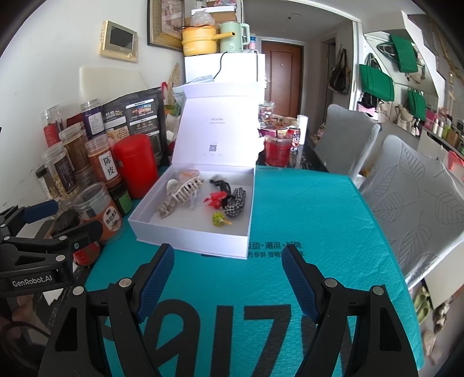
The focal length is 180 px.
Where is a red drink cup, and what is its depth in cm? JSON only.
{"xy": [277, 147], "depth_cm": 49.7}
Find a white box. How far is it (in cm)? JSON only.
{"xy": [219, 113], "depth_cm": 46.3}
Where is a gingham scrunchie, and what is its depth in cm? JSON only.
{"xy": [235, 204], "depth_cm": 36.1}
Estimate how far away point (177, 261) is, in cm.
29.2
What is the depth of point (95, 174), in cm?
32.1
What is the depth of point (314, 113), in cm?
277.1
